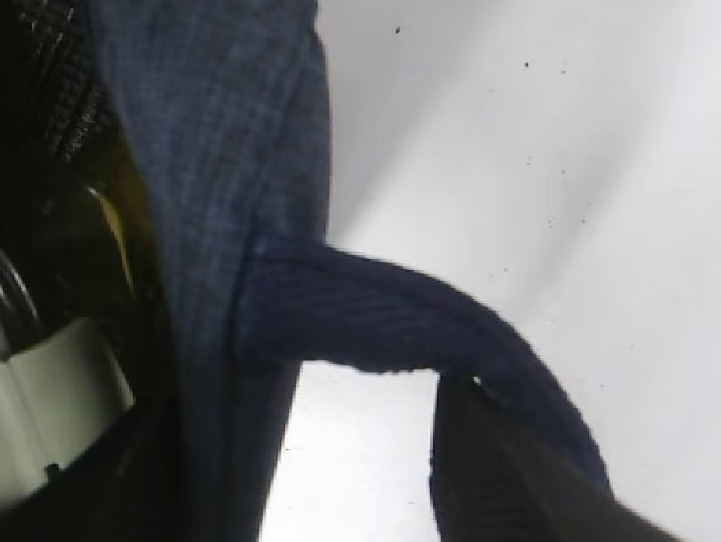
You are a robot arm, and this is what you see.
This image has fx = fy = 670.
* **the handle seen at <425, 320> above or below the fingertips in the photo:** above
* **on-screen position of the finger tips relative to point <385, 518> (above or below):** above
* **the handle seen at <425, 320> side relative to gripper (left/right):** right
